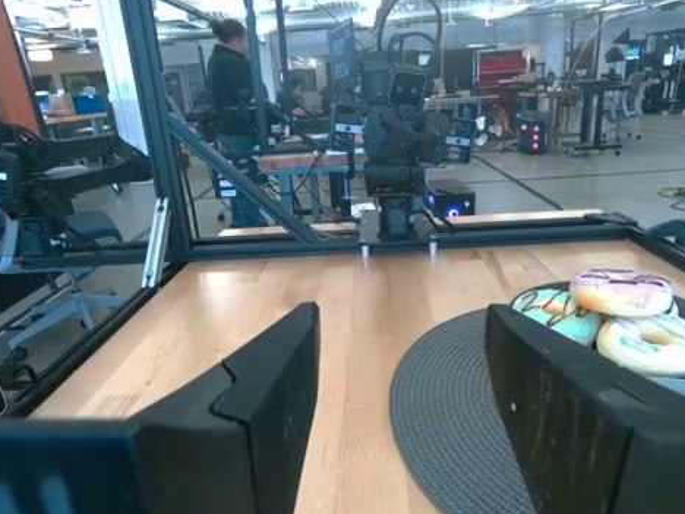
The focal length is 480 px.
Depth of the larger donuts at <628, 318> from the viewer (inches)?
About 16.5 in from the camera.
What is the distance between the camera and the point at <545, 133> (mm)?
About 3871 mm from the camera.
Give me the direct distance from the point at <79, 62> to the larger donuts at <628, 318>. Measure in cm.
417.3 cm or so.
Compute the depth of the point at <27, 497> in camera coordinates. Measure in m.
Close to 0.038 m.
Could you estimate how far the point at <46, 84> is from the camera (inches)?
Roughly 140.6 in.
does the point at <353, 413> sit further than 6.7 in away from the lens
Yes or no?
Yes
